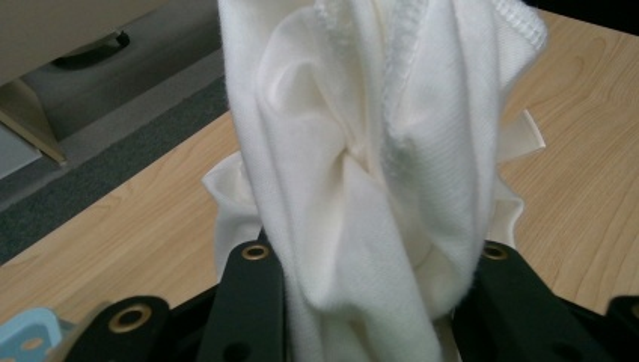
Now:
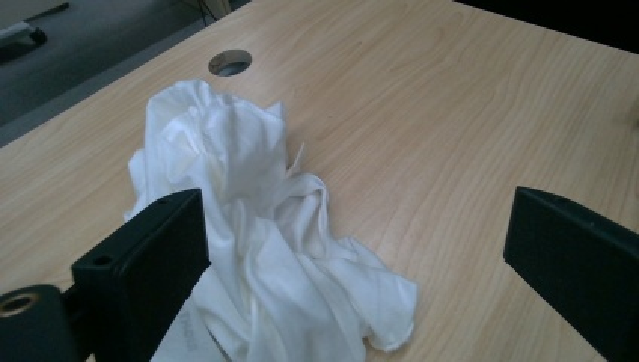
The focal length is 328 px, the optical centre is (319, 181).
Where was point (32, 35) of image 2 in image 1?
[118, 38]
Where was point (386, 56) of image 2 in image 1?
[519, 90]
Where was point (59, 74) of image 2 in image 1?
[139, 75]
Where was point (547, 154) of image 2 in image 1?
out of view
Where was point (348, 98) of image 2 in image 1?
hidden
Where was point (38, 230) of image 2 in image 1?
[184, 260]
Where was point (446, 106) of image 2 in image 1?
[601, 153]
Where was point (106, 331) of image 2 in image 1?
on the gripper
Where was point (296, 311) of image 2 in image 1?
out of view
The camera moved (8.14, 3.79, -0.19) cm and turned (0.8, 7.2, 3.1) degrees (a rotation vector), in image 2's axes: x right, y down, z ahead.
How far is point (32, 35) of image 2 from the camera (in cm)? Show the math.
In image 1: (118, 38)
Lens distortion: small
Corrected for the turn = (118, 38) rotated by (-0.8, -7.2, -3.1) degrees = (49, 44)
Shift in x = 49 − 32 = 17 px
Pixels from centre = 49 − 319 = -270 px
Depth = (focal length × move right − pixels from centre × move ahead) / shift = (328 × 8.14 − (-270) × (-0.19)) / 17 = (2669.92 − 51.3) / 17 = 2618.62 / 17 = 154.0 cm
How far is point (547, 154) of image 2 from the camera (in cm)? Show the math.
In image 1: out of view, so can't triangulate
Estimated depth ≈ 26.1 cm
